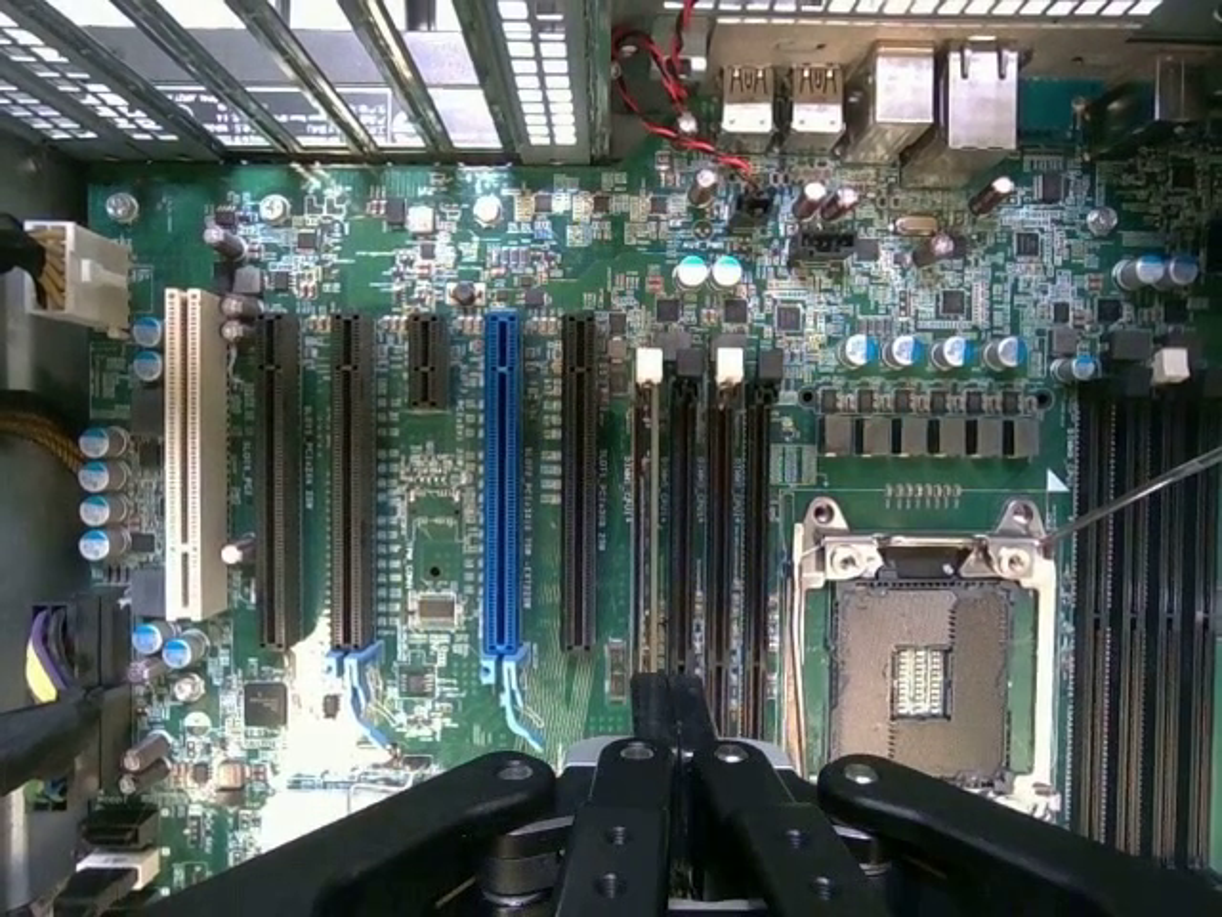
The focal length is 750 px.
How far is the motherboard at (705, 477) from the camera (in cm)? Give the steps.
Real size: about 26.6 cm
Edges: (125, 521), (1080, 450)
Size in pixels = sqrt((1080 - 125)^2 + (521 - 450)^2) = 958 px
Distance = focal length * real size / size in pixels = 750 * 26.6 / 958 = 20.8 cm
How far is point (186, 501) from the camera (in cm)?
19.2
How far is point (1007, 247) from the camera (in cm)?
20.7
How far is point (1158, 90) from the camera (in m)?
0.185
